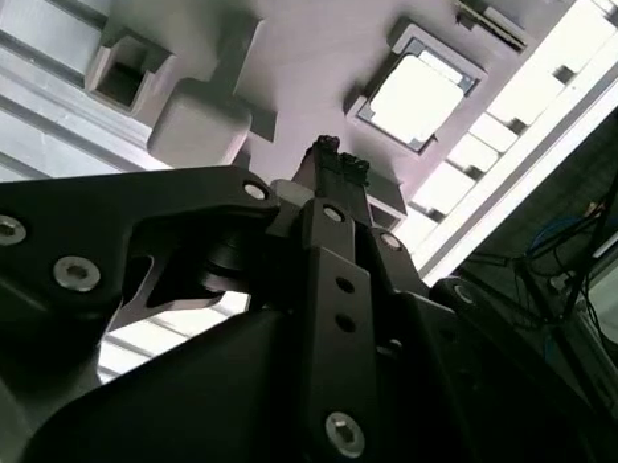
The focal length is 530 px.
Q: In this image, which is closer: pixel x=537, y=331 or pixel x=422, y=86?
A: Pixel x=422, y=86
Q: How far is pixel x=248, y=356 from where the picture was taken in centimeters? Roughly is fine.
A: 8 cm
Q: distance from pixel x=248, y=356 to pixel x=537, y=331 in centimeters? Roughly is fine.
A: 118 cm
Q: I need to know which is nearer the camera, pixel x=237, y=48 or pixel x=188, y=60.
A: Pixel x=237, y=48
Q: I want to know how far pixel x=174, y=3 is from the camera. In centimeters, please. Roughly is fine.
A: 28 cm
